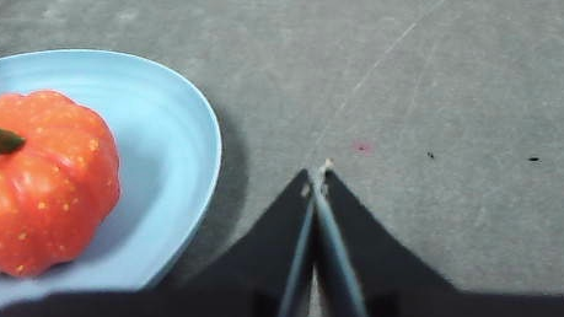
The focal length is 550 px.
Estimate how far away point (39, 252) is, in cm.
21.6
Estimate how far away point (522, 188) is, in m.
0.274
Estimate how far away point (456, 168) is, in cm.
28.4
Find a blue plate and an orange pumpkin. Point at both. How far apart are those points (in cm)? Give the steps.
Blue plate: pixel (162, 122), depth ~ 30.7 cm
Orange pumpkin: pixel (17, 183), depth ~ 21.0 cm
Gap in the image plane ~ 3.1 cm
Depth gap = 30.7 - 21.0 = 9.7 cm
Distance = sqrt(gap in the image plane**2 + depth gap**2) = sqrt(3.1**2 + 9.7**2) = 10.2 cm
